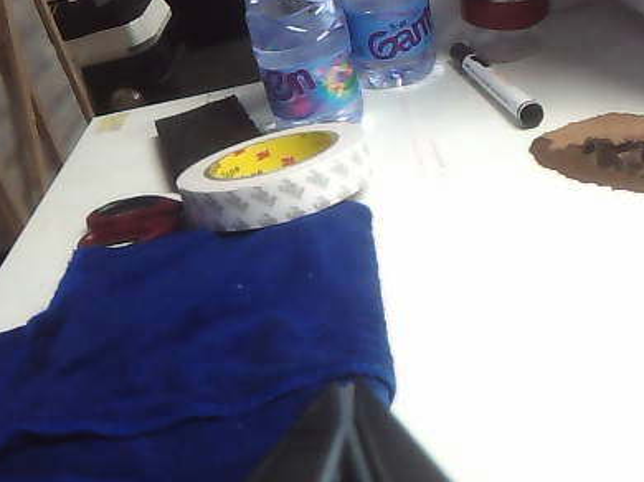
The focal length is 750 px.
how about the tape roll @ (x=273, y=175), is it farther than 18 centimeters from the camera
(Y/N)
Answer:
Y
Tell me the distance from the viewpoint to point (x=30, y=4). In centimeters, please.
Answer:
217.7 centimeters
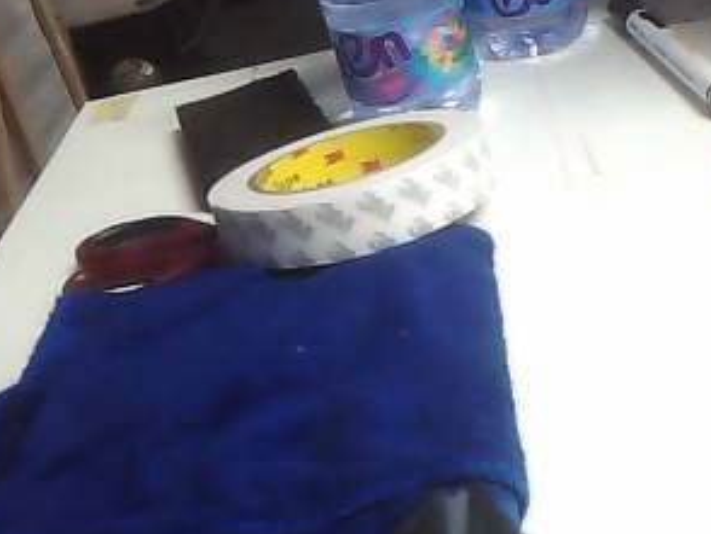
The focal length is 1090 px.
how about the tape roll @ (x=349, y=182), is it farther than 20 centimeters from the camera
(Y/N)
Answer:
Y
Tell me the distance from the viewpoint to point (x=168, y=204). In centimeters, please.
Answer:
54.2 centimeters
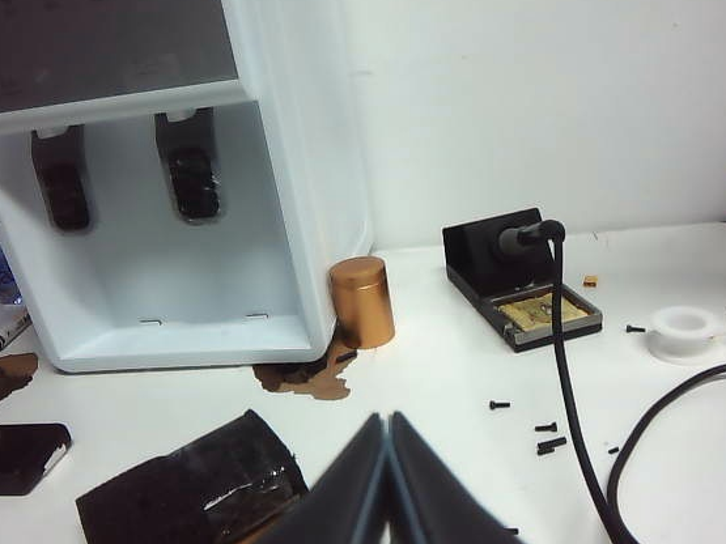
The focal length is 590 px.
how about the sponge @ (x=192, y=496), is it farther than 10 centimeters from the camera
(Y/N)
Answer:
Y
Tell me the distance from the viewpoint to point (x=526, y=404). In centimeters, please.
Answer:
37.8 centimeters
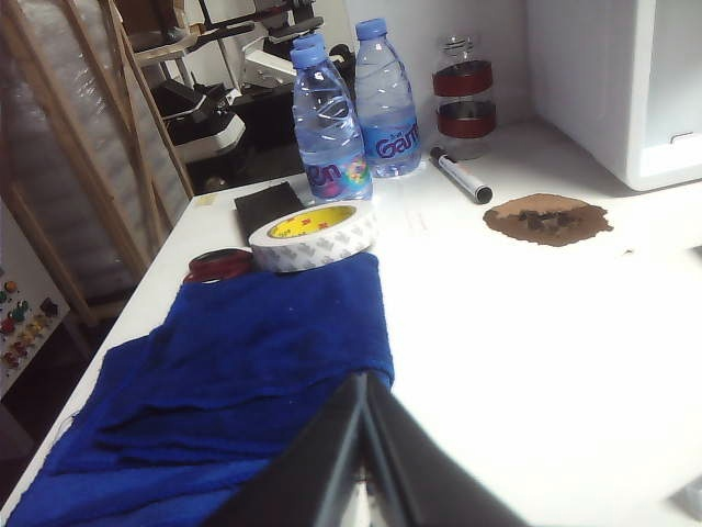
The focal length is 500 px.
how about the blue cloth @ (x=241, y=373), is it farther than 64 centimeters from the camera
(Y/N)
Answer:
N
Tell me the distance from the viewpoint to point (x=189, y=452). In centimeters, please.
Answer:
27.1 centimeters
